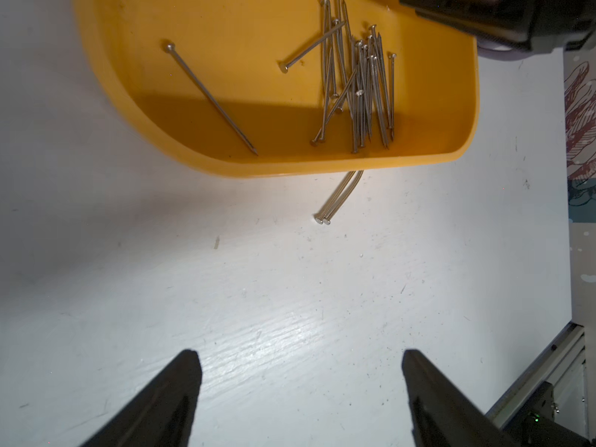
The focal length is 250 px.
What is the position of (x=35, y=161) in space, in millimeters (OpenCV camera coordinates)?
(-126, -28, 123)

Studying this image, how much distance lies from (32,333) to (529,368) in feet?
2.028

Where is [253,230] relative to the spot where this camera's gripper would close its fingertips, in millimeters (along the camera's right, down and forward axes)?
(-33, -44, 80)

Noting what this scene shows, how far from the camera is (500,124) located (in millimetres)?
345

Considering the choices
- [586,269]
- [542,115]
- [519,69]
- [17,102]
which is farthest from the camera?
[586,269]

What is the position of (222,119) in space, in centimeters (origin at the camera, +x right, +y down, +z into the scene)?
(-4.8, -6.3, 16.1)

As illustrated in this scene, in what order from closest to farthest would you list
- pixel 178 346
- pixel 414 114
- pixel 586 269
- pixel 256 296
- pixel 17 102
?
pixel 17 102 < pixel 178 346 < pixel 256 296 < pixel 414 114 < pixel 586 269

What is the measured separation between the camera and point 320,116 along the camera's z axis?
0.197 metres

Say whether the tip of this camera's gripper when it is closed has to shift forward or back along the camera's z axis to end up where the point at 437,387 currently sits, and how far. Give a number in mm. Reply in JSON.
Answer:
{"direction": "back", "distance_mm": 23}

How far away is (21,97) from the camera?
11.9 cm

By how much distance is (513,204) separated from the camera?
37.1 centimetres

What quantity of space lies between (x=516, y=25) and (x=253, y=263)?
17.9 cm

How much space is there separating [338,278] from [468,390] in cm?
26.4

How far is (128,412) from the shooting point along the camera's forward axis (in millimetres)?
68

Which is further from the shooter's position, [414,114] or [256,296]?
[414,114]

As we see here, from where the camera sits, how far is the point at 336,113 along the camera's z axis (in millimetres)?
204

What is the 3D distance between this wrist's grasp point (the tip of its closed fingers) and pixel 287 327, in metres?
0.098

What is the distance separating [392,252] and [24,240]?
25.4 centimetres

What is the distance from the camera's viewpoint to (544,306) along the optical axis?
1.440ft

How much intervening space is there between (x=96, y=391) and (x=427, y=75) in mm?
311

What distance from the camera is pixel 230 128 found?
164 millimetres

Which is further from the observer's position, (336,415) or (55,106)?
(336,415)

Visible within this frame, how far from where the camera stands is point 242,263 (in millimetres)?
173

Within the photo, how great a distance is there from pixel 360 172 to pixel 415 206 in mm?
83

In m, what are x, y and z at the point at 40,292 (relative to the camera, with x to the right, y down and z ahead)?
(-0.125, 0.031, 0.125)

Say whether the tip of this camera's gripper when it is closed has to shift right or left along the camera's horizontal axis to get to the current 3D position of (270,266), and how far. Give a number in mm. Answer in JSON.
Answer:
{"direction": "left", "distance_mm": 22}

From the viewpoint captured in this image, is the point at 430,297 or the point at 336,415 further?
the point at 430,297
